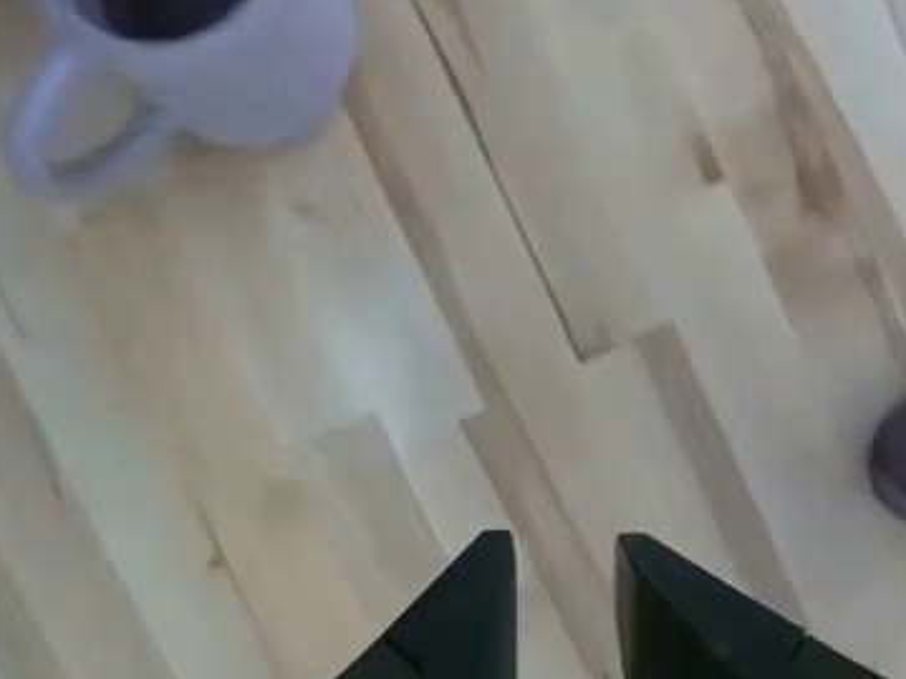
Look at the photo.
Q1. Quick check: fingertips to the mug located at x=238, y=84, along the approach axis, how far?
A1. The mug located at x=238, y=84 is 7.8 inches ahead.

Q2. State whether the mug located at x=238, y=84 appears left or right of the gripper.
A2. Left.

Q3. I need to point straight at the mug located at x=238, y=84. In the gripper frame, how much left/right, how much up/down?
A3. Move the gripper 3.9 inches left and 2.6 inches up.

